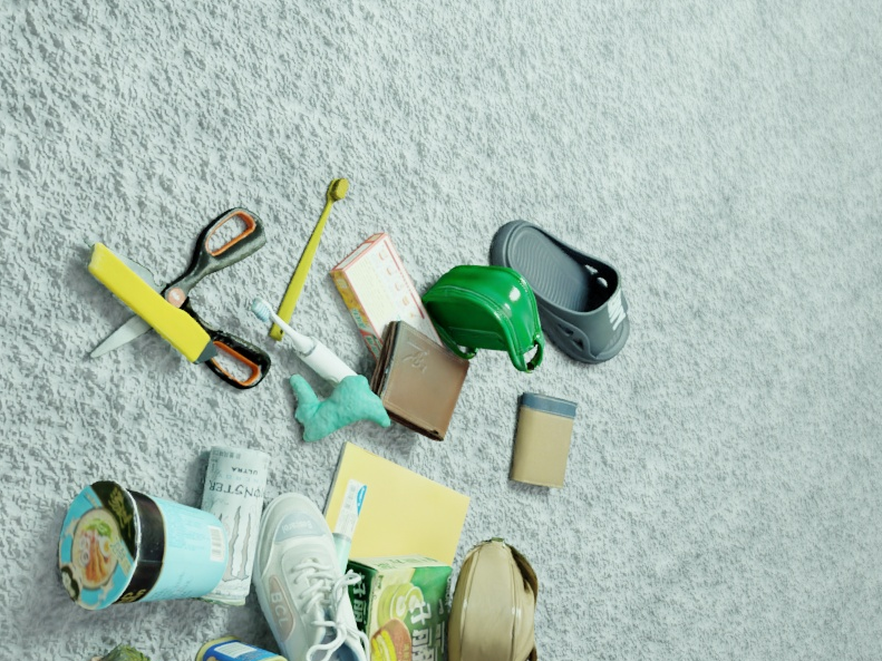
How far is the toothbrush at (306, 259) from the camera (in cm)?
105.2
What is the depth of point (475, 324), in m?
1.10
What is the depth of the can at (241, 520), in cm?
97.5
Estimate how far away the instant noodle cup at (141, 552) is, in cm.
90.4
